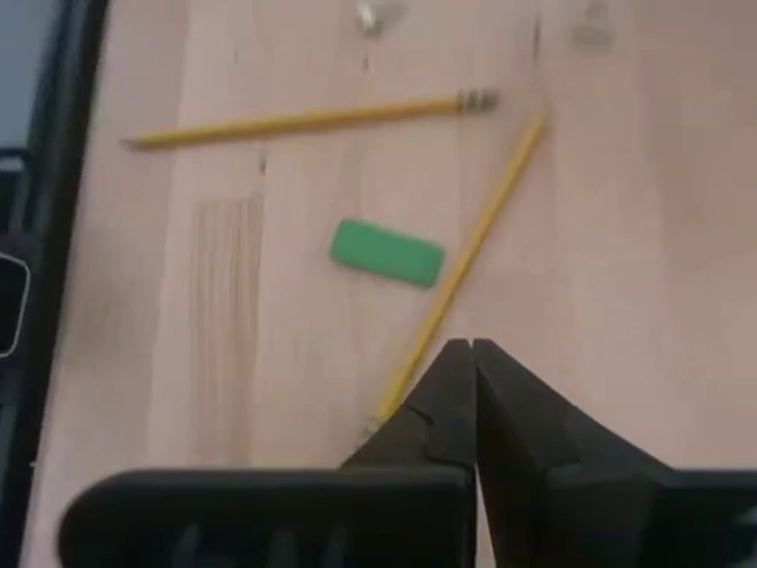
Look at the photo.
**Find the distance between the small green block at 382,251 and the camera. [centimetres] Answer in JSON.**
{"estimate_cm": 23.1}

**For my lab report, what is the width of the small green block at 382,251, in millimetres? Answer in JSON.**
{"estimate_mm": 20}

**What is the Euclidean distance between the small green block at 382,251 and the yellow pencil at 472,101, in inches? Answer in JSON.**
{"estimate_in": 3.5}

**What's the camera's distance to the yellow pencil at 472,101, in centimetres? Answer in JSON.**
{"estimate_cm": 25.2}

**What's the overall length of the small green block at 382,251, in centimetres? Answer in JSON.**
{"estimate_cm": 5.0}

